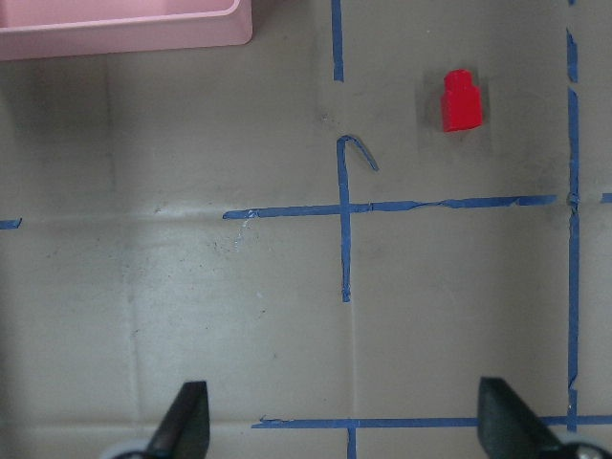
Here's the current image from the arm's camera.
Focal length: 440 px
Prompt: What distance separates the spot at 507,191 from the camera?
A: 47 centimetres B: 11 centimetres C: 5 centimetres D: 22 centimetres
Response: A: 47 centimetres

Prompt: how far away is the spot at 447,190 from the camera in this shot
A: 23 centimetres B: 47 centimetres
Response: B: 47 centimetres

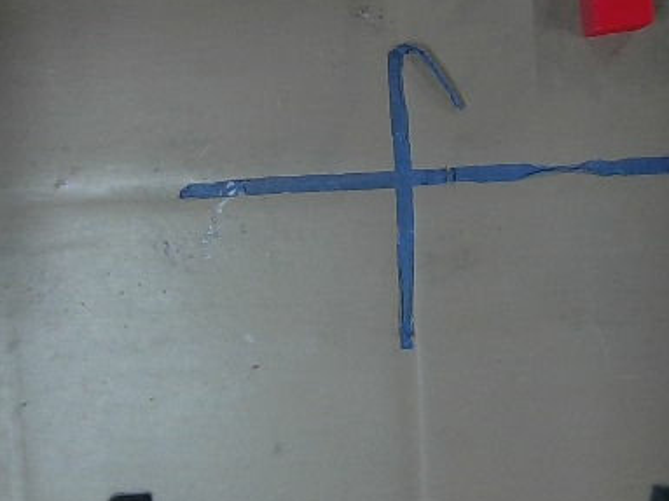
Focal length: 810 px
Prompt: What distance separates the spot at 634,6 from the camera?
A: 43 centimetres B: 72 centimetres
Response: A: 43 centimetres

Prompt: how far away is the spot at 474,451 from the camera in this shot
A: 91 centimetres B: 167 centimetres C: 50 centimetres
Response: C: 50 centimetres

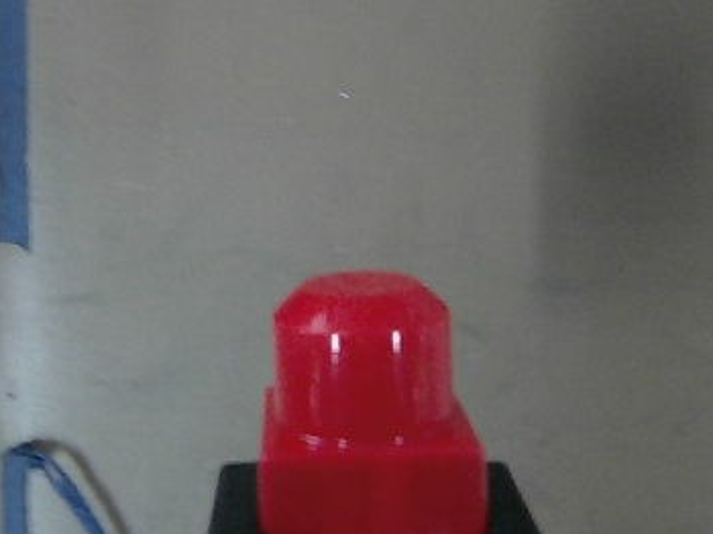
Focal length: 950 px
Prompt: What distance separates the spot at 679,206 from the camera?
A: 262 centimetres B: 57 centimetres C: 27 centimetres D: 122 centimetres
Response: C: 27 centimetres

Prompt: how far away is the spot at 131,469 from the camera in this shot
A: 28 centimetres B: 43 centimetres
Response: A: 28 centimetres

